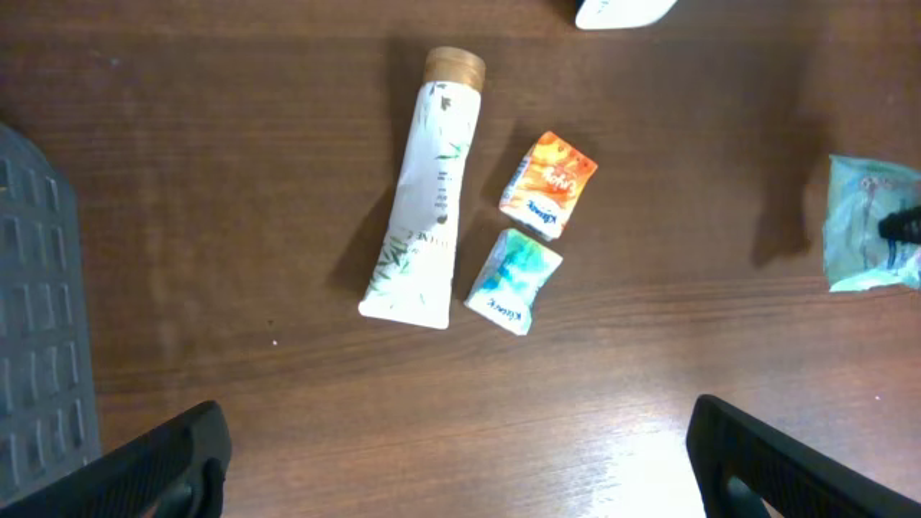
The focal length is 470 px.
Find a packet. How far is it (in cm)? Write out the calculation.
Location: (523, 264)
Edge pixels: (494, 322), (534, 240)
Span in the image = sqrt((534 - 494)^2 + (322 - 240)^2) = 91 px
Physical span ≈ 7.2 cm
Depth = focal length * physical span / span in the image = 470 * 7.2 / 91 = 37.2 cm
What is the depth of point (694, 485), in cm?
42.9
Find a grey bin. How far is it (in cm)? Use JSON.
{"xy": [49, 425], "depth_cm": 26.3}
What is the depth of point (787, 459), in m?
0.069
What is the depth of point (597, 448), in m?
0.410
